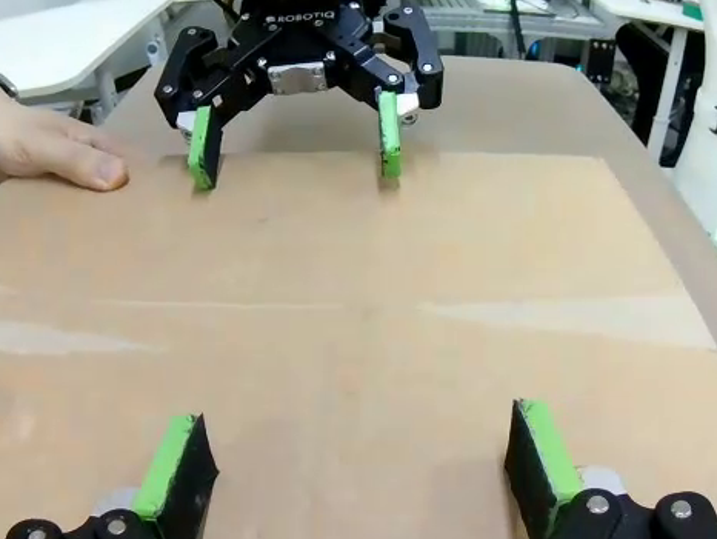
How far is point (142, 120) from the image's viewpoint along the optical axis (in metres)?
0.56

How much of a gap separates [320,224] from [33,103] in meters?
0.80

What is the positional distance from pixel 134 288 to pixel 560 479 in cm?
16.3

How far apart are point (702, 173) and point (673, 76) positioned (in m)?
1.15

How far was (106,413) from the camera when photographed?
153 millimetres

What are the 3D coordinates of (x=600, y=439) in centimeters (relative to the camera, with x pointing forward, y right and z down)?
(14.6, 7.0, 4.9)

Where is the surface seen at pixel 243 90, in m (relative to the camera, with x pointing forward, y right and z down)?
(0.286, -0.061, -0.097)

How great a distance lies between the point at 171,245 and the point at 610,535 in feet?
0.65

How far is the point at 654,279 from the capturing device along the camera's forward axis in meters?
0.20

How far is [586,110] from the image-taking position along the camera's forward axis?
1.956ft

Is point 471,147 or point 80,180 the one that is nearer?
point 80,180

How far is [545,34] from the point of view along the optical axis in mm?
1417

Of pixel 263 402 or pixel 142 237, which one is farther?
pixel 142 237

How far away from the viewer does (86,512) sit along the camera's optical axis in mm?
127

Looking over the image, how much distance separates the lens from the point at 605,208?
241 millimetres

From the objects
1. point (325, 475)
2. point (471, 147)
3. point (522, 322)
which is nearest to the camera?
point (325, 475)

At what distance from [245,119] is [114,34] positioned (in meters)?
0.49

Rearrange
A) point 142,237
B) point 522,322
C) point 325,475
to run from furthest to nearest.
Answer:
point 142,237
point 522,322
point 325,475

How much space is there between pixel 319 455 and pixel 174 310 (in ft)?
0.27

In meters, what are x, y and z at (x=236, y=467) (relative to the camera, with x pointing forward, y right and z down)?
(0.142, -0.032, 0.054)

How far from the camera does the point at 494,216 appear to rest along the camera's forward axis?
24.1cm

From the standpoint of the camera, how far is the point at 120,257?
0.22m

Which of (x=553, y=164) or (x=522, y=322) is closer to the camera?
(x=522, y=322)
